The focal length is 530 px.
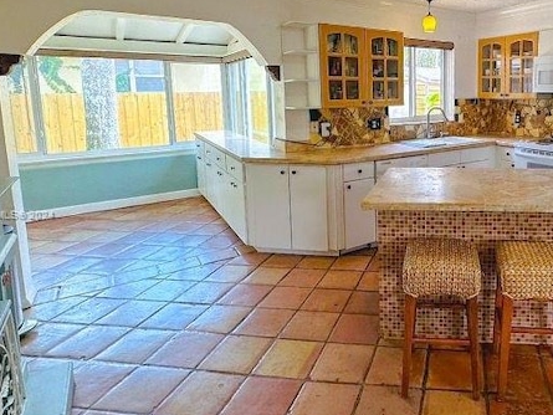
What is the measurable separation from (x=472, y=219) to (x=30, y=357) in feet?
8.17

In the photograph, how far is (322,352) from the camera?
2.82m

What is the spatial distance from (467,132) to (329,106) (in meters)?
2.40

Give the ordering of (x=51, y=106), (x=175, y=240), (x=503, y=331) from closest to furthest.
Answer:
1. (x=503, y=331)
2. (x=175, y=240)
3. (x=51, y=106)

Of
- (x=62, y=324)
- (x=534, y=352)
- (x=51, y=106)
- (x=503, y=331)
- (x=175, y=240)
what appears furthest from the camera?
(x=51, y=106)

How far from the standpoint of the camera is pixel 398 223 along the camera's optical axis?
2814mm

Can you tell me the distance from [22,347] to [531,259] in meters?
2.72

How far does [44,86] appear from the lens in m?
6.29

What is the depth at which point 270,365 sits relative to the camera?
8.85 feet

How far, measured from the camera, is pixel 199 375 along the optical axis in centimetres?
262

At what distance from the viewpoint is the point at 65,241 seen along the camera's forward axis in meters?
5.30

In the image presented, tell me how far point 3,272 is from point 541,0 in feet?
18.1

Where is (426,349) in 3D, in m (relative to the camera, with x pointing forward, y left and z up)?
(2.80, -0.81, -0.77)

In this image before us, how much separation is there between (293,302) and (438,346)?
3.92 feet

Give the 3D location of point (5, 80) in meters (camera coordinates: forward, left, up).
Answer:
(3.40, 1.73, 0.81)

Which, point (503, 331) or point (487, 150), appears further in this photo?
point (487, 150)

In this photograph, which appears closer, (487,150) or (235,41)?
(487,150)

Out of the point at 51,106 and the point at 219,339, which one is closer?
the point at 219,339

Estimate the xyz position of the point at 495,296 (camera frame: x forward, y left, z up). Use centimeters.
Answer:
(276, -116, -47)

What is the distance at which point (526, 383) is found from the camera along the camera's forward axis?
2.44 metres

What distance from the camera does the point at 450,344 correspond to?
2347 mm

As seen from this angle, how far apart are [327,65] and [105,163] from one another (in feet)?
10.8

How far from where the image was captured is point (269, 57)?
4666 mm
